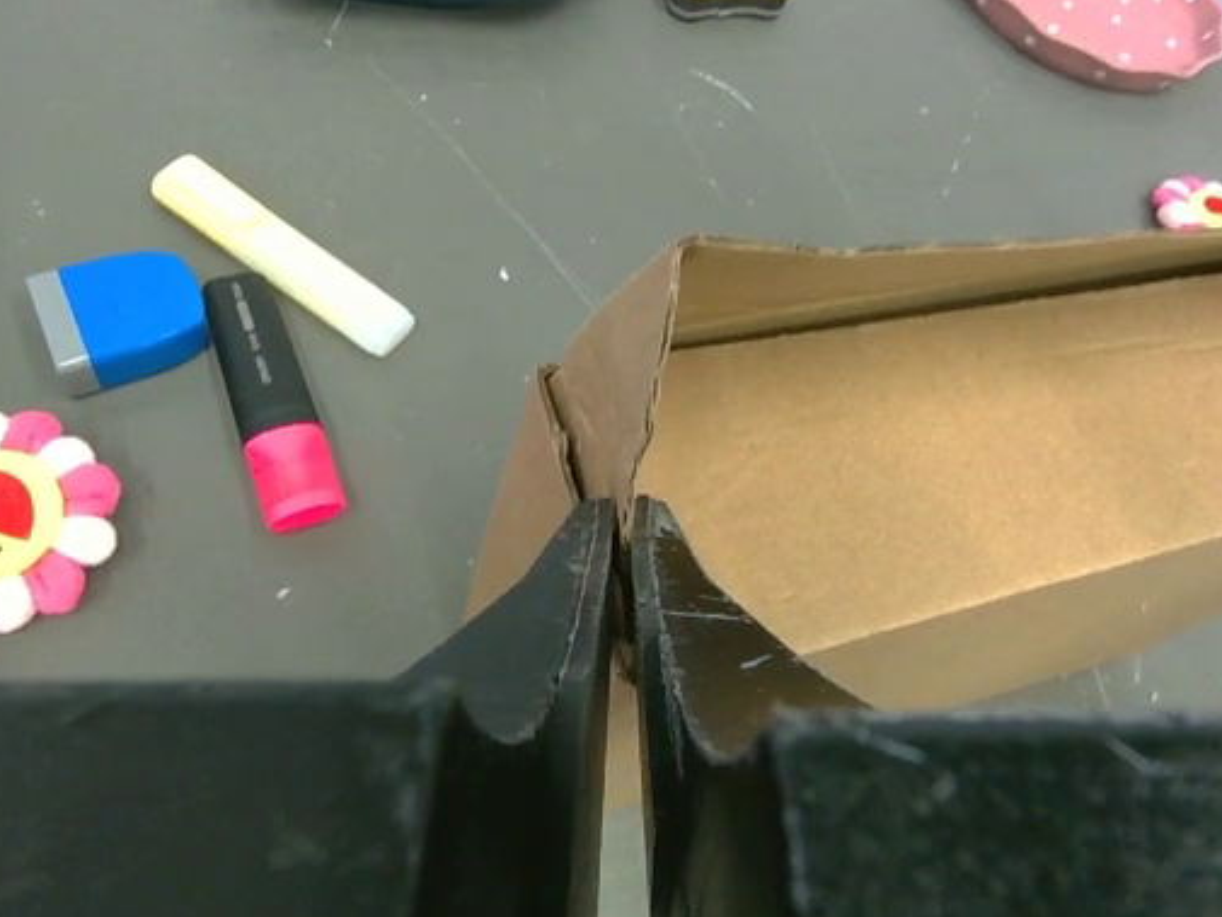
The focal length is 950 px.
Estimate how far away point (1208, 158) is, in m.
0.572
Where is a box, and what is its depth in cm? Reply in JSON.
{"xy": [976, 468], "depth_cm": 18.3}
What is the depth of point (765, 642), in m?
0.091
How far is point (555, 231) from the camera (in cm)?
42.0
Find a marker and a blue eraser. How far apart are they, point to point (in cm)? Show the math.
Marker: pixel (289, 451), depth: about 32.1 cm
Blue eraser: pixel (122, 315), depth: about 32.8 cm
Difference in the image plane: about 7.7 cm
Depth difference = 32.8 - 32.1 = 0.7 cm
Total distance = sqrt(difference in the image plane^2 + depth difference^2) = sqrt(7.7^2 + 0.7^2) = 7.7 cm
